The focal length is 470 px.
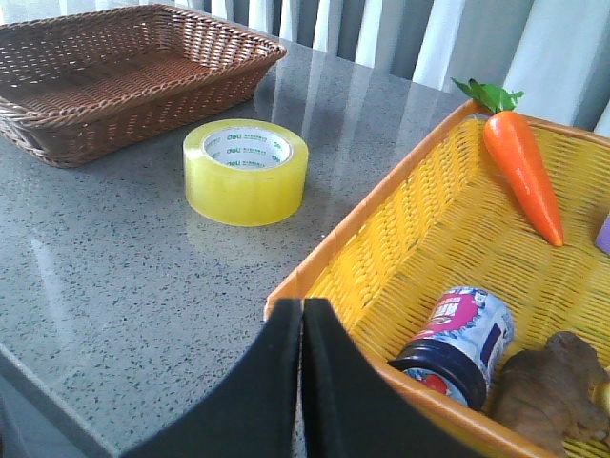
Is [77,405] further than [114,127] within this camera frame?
No

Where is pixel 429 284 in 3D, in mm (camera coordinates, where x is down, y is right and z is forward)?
(51, 97, 359)

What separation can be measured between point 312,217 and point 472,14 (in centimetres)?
42.5

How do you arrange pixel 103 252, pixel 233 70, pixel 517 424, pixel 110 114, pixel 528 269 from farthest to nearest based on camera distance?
pixel 233 70, pixel 110 114, pixel 528 269, pixel 103 252, pixel 517 424

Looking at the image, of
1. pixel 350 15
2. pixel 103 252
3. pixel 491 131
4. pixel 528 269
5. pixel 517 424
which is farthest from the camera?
pixel 350 15

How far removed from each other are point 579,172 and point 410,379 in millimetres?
375

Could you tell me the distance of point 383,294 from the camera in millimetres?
341

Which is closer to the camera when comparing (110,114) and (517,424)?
(517,424)

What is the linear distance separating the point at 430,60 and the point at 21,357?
2.134 feet

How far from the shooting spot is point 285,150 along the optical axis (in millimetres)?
445

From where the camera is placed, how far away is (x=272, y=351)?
85 millimetres

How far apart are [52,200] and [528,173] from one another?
428 millimetres

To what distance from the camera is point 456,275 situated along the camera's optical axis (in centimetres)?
37.3

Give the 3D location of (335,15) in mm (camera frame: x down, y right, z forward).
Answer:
(-332, 56, 775)

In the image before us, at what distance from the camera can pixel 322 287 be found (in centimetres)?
26.8

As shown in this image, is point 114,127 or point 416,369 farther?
point 114,127

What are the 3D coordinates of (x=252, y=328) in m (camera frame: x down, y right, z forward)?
(0.075, -0.034, 0.318)

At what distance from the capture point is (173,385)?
0.916 feet

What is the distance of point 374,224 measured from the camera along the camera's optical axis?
321mm

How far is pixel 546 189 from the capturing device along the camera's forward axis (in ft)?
1.433

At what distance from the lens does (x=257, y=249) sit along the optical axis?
0.385 metres

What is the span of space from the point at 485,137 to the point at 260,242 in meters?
0.257

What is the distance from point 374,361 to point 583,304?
0.241 metres
